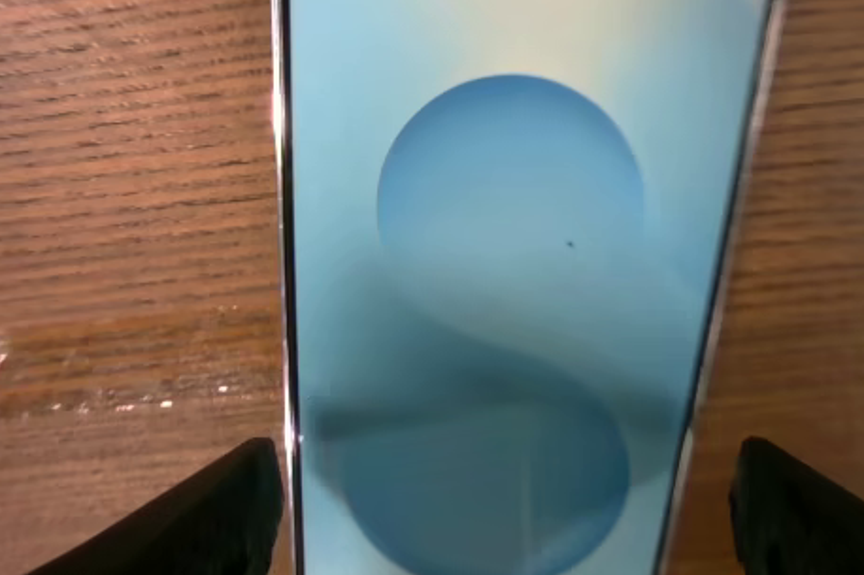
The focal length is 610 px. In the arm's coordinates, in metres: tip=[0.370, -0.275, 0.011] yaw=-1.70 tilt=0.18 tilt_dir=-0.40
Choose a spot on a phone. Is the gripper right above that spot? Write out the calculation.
Phone: pixel (525, 53)
Spot straight below the gripper: (503, 424)
Offset right in the picture ~ 0.003 m
Offset up in the picture ~ 0.063 m
Picture right, in the arm's axes = (cos(yaw), sin(yaw)) = (cos(-1.70), sin(-1.70)) = (-0.129, -0.992)
Picture up, in the arm's axes = (-sin(yaw), cos(yaw)) = (0.992, -0.129)
Move = offset right * picture right + offset up * picture up = 0.003 * (-0.129, -0.992) + 0.063 * (0.992, -0.129) = (0.062, -0.011) m
Goal = tip + move = (0.370, -0.275) + (0.062, -0.011) = (0.432, -0.286) m
Length of the move = sqrt(0.062**2 + (-0.011)**2) = 0.063 m
Lined up (within 0.02 m)? 0.063 >= 0.02, so no
